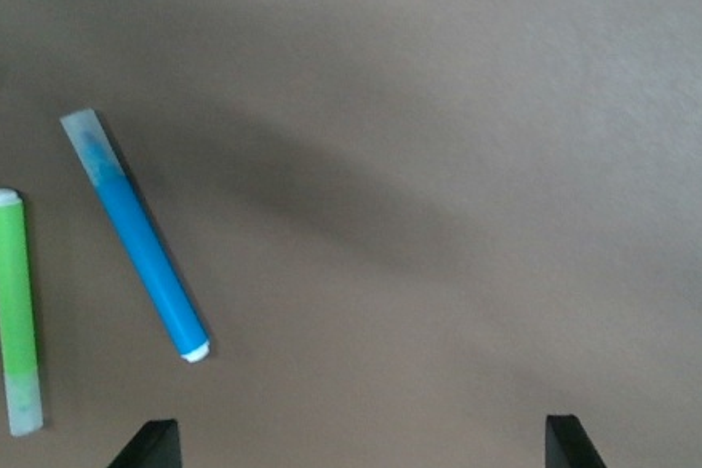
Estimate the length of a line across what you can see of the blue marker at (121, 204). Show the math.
Physical span ≈ 13.1 cm
Edge pixels: (75, 113), (200, 360)
Span in the image = sqrt((200 - 75)^2 + (360 - 113)^2) = 277 px
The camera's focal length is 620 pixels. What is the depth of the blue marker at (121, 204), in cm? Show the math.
Distance from the camera = focal length * physical span / span in the image = 620 * 13.1 / 277 = 29.3 cm
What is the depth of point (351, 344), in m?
0.311
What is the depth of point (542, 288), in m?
0.297
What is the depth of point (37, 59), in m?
0.287
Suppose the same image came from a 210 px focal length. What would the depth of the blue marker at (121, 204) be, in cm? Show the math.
Distance from the camera = focal length * physical span / span in the image = 210 * 13.1 / 277 = 9.9 cm
